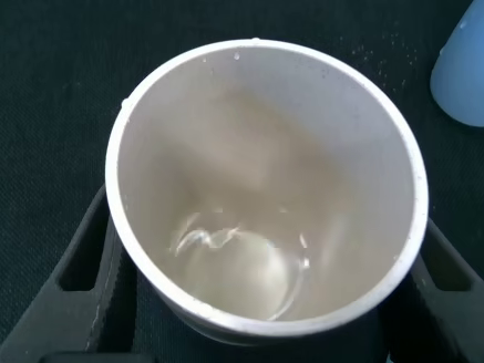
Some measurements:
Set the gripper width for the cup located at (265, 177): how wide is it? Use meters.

Roughly 0.071 meters.

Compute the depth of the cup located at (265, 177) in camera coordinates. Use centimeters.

Depth: 13.7 centimeters.

